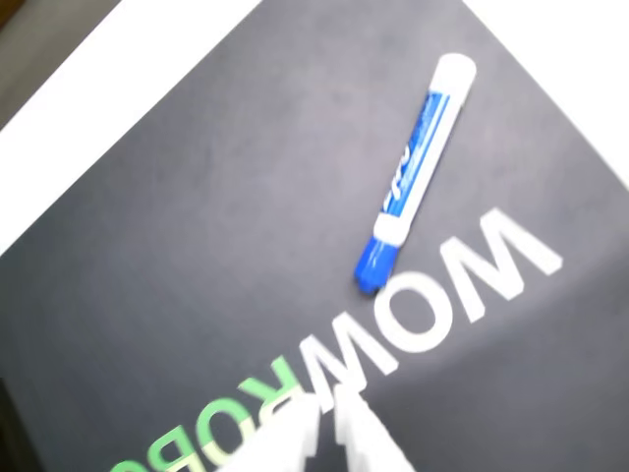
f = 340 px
Query: Camera-to-marker at pixel (413, 176) range in centimeters? No need to be exact.
Result: 17 cm
Query: Work out how far the surface at (415, 310) is from the camera's viewpoint. [centimeters] No need to be exact.
Result: 18 cm
Query: Depth to the surface at (306, 267), please. [centimeters] No need to be exact.
Result: 20 cm
Query: depth from camera for the surface at (324, 268)
[centimeters] No need to be exact.
Result: 19 cm
Query: camera to the surface at (142, 189) distance pls
[centimeters] No need to be exact.
Result: 22 cm
Query: Compute the depth difference, the surface at (100, 345) minus the surface at (335, 91). [centimeters] No need to be exact.
Result: 4 cm
